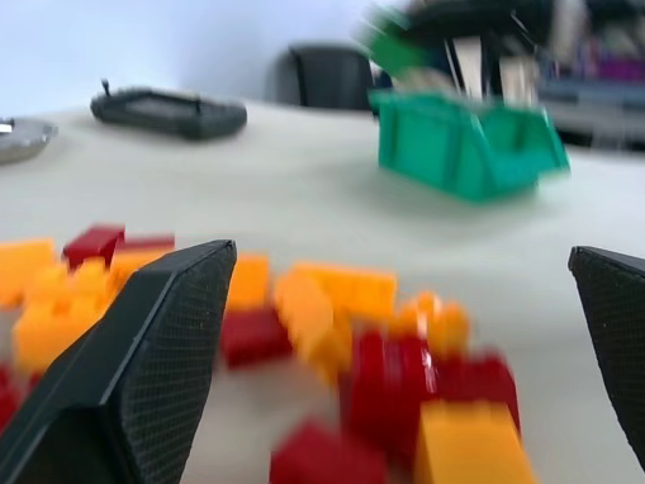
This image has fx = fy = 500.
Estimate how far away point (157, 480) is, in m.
0.065
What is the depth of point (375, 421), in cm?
17.7
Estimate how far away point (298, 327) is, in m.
0.221
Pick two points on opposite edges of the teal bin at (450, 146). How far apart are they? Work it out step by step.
Real span ~ 19.1 cm
Edge pixels: (380, 136), (568, 165)
Span in the image = sqrt((568 - 380)**2 + (165 - 136)**2) = 190 px
